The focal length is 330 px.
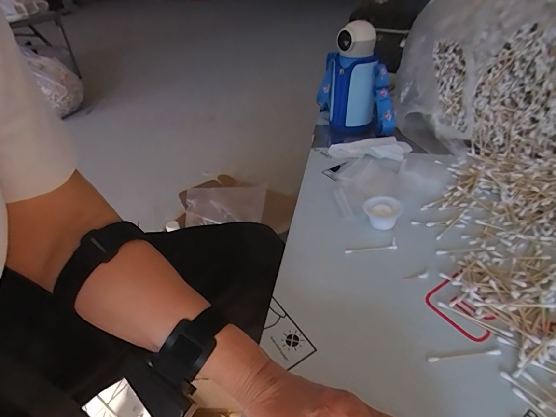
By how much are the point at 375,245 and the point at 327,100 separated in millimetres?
424

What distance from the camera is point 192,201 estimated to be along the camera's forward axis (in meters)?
1.141

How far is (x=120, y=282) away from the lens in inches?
10.51

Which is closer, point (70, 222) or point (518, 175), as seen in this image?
point (70, 222)

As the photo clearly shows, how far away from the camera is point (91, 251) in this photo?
0.264 m

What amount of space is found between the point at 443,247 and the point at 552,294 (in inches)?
4.73

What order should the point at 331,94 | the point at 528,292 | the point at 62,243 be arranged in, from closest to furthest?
1. the point at 62,243
2. the point at 528,292
3. the point at 331,94

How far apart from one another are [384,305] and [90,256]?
11.91 inches

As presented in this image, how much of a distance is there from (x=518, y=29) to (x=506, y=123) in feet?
0.505

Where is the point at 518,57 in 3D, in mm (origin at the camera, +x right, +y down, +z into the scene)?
(391, -246, 542)

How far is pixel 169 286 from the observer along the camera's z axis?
0.280 meters

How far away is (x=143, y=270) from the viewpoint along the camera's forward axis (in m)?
0.275

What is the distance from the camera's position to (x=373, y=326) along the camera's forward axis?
36.2cm

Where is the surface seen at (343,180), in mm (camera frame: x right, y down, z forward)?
(111, -48, 561)

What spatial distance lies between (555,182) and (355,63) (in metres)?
0.386

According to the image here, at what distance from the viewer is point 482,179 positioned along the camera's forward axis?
0.529 meters

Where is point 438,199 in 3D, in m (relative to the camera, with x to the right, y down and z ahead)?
(0.250, -0.014, 0.519)

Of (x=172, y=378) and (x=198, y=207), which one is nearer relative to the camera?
(x=172, y=378)

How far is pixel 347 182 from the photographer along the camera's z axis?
21.73 inches

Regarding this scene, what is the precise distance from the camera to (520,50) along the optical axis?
1.795ft

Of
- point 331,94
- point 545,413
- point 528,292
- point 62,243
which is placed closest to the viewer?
point 62,243

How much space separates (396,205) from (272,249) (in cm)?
18.5

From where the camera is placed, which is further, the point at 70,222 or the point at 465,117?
the point at 465,117
